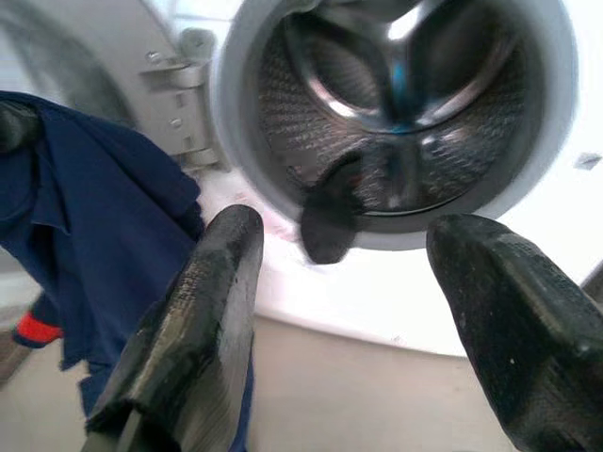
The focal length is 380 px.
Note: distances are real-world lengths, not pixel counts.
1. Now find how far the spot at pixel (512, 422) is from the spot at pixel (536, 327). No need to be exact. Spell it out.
Two centimetres.
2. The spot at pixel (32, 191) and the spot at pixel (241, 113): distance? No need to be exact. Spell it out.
Twenty-eight centimetres.
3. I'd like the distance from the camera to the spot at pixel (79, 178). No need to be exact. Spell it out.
Twenty-two centimetres.
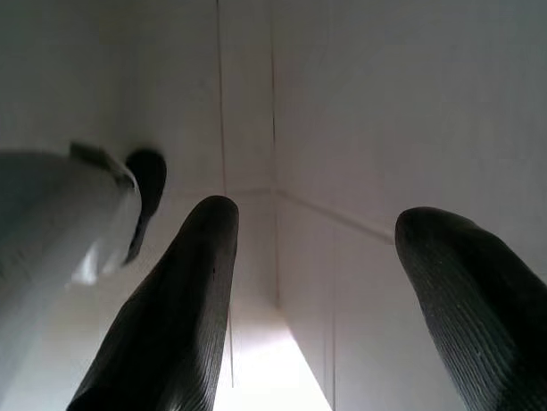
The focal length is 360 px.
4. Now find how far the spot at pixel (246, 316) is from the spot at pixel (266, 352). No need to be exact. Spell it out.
Nine centimetres.
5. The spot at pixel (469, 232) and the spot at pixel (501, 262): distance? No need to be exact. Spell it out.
One centimetre.
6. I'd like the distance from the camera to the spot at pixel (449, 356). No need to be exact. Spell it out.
Eight centimetres.
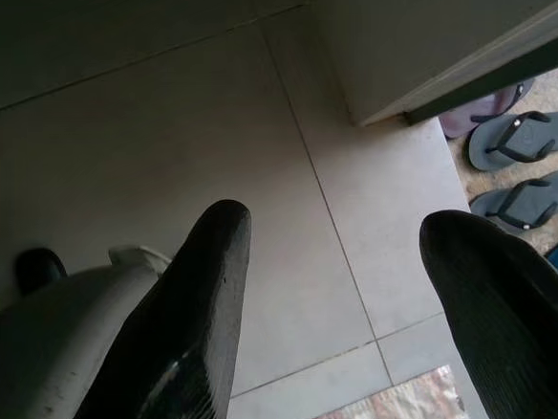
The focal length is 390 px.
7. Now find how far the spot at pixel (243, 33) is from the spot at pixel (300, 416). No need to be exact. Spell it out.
Sixty-five centimetres.
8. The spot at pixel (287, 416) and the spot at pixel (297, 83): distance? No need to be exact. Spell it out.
Fifty-seven centimetres.
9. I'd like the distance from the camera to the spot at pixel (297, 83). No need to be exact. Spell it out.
Sixty-three centimetres.
